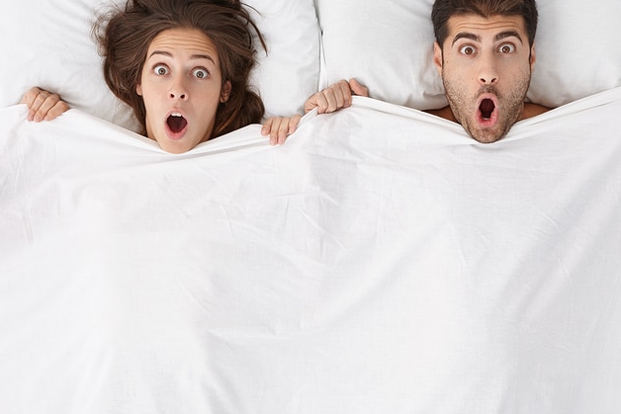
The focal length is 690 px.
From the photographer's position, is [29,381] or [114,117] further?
[114,117]

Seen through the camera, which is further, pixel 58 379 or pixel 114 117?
pixel 114 117

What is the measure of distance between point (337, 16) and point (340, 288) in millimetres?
891

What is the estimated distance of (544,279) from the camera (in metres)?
1.94

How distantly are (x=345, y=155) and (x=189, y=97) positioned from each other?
1.68 ft

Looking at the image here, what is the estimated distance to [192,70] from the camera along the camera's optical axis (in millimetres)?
2147

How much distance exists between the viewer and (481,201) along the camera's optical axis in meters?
1.99

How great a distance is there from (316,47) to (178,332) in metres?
1.04

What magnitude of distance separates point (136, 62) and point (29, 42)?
0.35 meters

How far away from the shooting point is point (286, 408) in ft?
6.25

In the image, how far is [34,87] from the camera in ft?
7.27

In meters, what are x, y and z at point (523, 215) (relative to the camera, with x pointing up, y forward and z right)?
(-0.03, 1.97, 0.62)

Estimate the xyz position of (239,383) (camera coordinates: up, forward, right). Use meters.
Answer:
(-0.48, 1.89, -0.19)

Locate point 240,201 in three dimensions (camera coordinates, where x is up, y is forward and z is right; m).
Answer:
(0.02, 2.06, -0.21)

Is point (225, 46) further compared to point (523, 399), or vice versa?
point (225, 46)

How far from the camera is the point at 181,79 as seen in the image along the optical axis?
6.94 ft

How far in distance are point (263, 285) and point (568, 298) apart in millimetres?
869

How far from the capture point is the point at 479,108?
207 cm

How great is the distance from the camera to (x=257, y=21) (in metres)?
2.23

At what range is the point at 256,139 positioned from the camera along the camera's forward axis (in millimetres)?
2144

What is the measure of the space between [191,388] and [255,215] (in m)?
0.52
